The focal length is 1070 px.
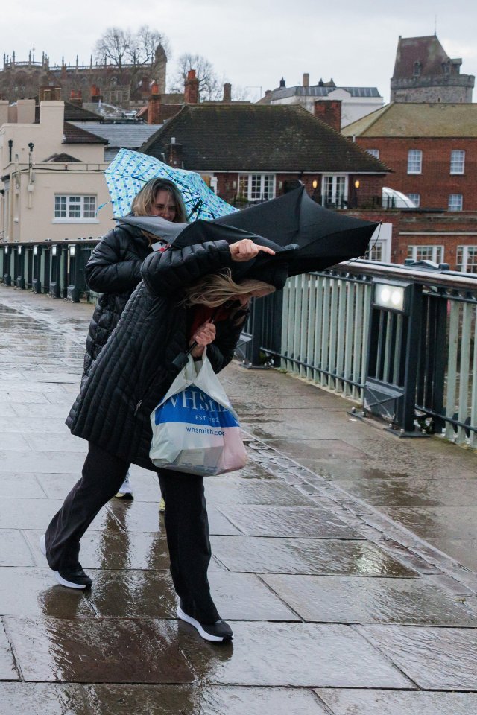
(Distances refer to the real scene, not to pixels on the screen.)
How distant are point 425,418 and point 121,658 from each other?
4.67 meters

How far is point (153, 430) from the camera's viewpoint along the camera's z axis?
403cm

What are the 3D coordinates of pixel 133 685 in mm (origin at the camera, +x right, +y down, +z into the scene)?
(-351, 1101, 3600)

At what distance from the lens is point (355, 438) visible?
793cm

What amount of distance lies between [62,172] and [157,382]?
50.0 m

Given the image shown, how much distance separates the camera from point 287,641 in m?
4.08

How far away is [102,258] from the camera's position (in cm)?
510

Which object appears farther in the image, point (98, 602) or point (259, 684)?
point (98, 602)

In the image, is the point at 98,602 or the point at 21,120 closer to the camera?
the point at 98,602

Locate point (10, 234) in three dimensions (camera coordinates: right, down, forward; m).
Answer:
(-11.63, -6.24, 54.62)

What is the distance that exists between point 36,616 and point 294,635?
1.00 m

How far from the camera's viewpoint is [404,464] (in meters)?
7.15

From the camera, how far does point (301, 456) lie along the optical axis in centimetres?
725

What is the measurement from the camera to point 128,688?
11.7ft

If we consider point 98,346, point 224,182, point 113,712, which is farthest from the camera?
point 224,182

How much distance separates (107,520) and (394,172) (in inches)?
2853

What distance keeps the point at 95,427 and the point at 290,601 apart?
1123 millimetres

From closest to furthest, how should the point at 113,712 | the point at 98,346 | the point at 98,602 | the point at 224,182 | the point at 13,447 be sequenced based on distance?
the point at 113,712 < the point at 98,602 < the point at 98,346 < the point at 13,447 < the point at 224,182

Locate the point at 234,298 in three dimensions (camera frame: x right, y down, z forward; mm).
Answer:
(-15, -220, 3977)

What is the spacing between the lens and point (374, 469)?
275 inches

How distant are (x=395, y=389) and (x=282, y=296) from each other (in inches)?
120

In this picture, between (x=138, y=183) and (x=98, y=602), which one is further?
(x=138, y=183)

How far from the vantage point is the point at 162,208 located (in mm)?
4980
